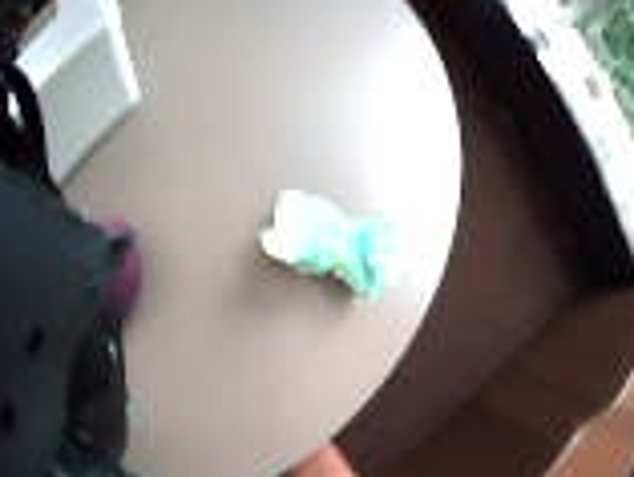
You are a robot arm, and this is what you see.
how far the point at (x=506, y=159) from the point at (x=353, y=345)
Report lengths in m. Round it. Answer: 1.10 m.
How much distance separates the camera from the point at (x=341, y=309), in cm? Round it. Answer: 37 cm.
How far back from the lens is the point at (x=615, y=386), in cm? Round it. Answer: 43 cm.
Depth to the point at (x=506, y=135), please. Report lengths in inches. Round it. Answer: 43 in.
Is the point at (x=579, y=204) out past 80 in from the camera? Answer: No.
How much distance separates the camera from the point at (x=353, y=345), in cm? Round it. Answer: 36 cm.
